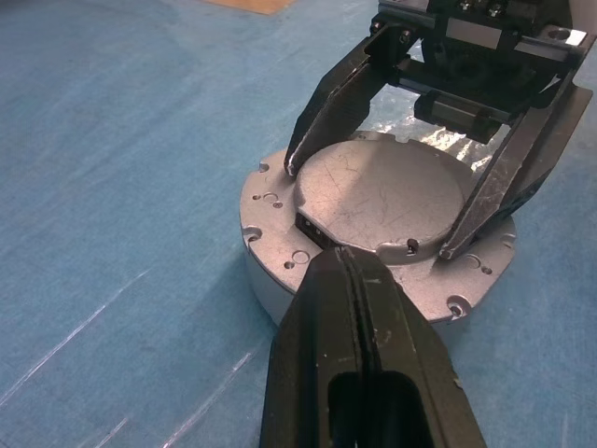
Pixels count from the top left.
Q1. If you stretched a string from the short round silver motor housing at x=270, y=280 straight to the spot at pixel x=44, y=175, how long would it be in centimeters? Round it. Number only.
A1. 16

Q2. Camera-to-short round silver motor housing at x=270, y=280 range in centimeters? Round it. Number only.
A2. 11

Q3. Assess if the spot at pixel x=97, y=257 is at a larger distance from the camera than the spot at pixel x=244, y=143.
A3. No.

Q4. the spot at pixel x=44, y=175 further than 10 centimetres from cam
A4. Yes.

